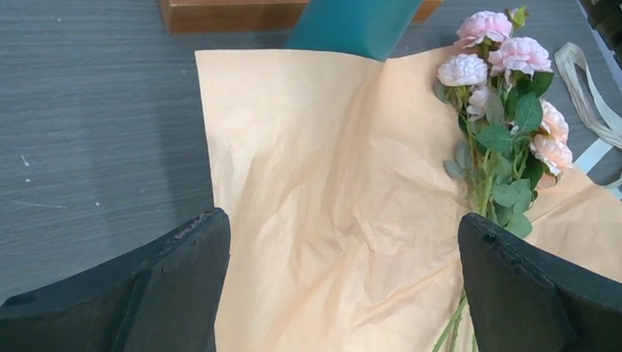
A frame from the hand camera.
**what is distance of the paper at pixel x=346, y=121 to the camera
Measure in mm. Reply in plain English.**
From where the picture was taken, the paper at pixel x=346, y=121 is about 358 millimetres away.

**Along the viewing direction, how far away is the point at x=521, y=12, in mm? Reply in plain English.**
In camera coordinates, the point at x=521, y=12 has a depth of 562 millimetres.

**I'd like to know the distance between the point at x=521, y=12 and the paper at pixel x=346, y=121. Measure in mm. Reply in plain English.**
The segment joining the point at x=521, y=12 and the paper at pixel x=346, y=121 has a length of 368 millimetres.

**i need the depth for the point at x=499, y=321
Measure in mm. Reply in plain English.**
In camera coordinates, the point at x=499, y=321 has a depth of 105 millimetres.

